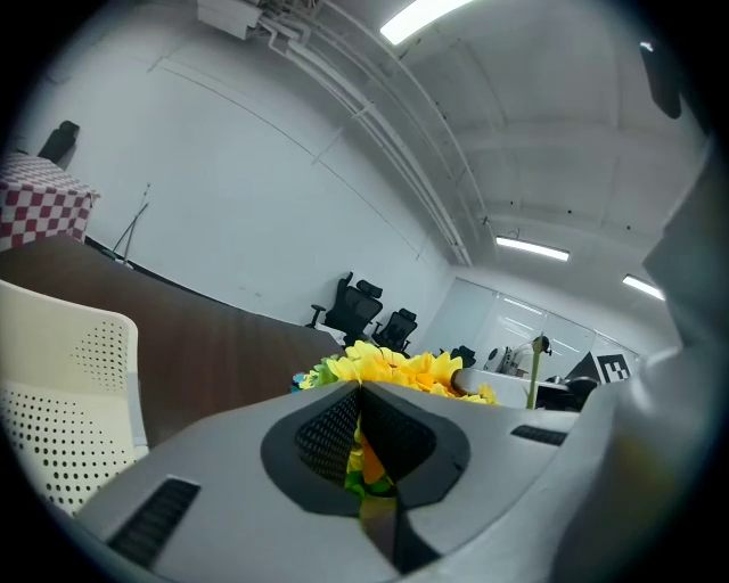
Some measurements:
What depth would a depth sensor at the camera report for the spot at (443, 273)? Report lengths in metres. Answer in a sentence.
The scene depth at the spot at (443, 273) is 3.84 metres.
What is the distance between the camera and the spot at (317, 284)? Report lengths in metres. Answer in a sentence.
The distance from the camera to the spot at (317, 284) is 2.25 metres.
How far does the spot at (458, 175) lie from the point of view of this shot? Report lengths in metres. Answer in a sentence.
The distance from the camera to the spot at (458, 175) is 2.42 metres.
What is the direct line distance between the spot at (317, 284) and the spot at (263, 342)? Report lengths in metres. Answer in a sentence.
From the spot at (317, 284) to the spot at (263, 342) it is 1.83 metres.
